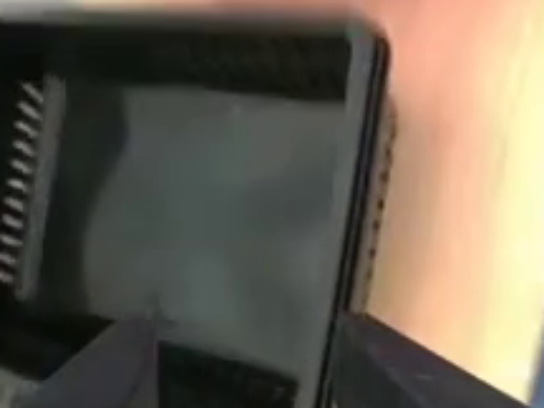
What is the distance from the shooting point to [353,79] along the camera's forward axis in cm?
18.5

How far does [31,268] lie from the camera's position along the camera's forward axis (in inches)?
10.90

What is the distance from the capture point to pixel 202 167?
26.2 centimetres

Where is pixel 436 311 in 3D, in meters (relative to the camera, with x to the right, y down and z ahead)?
(0.044, 0.029, 0.228)

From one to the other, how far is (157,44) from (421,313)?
0.342 feet

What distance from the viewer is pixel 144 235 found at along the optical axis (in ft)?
0.869

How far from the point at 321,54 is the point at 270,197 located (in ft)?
0.186

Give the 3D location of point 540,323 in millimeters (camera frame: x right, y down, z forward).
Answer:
(67, 31, 218)

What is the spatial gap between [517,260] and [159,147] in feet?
0.380

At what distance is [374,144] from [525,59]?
62 mm

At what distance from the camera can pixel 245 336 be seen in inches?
9.56

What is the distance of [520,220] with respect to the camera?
22.2 centimetres

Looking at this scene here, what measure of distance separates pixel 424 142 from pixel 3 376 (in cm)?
13.2

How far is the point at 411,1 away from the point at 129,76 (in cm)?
9.2

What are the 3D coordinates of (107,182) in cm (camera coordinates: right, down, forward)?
(-5.7, -0.7, 27.4)

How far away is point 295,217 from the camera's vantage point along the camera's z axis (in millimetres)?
242

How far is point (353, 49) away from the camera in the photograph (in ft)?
0.608

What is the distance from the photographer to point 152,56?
241mm
